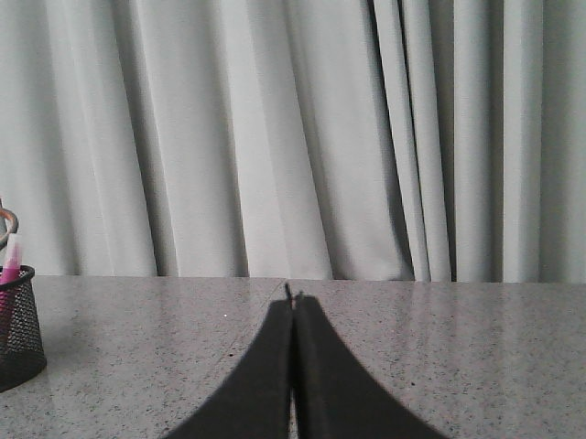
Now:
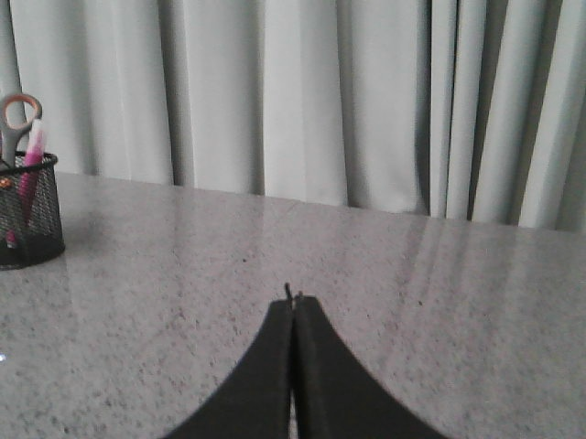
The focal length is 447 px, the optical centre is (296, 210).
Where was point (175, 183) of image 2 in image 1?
[159, 275]
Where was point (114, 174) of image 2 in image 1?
[97, 272]
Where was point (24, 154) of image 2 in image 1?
[1, 269]
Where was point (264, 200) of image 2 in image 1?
[248, 282]
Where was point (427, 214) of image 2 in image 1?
[412, 279]
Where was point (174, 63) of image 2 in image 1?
[150, 158]
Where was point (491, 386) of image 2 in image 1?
out of view
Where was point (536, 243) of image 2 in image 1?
[521, 301]
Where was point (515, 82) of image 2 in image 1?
[475, 147]
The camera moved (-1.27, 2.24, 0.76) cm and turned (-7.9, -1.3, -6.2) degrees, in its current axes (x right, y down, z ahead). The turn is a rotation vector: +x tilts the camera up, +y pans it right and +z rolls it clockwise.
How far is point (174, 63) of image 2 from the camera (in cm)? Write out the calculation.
In image 1: (150, 158)
Lens distortion: small
Corrected for the turn = (150, 158) rotated by (7.9, 1.3, 6.2) degrees = (167, 79)
Shift in y = 79 − 63 = 16 px
Pixels from centre = 79 − 210 = -131 px
Depth = (focal length × move down − pixels from centre × move ahead) ÷ shift = (447 × 2.24 − (-131) × 0.76) ÷ 16 = (1001.28 − (-99.56)) ÷ 16 = 1100.84 ÷ 16 = 68.8 cm
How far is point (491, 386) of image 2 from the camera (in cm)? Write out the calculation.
In image 1: out of view, so can't triangulate
Depth by eye ≈ 28.3 cm
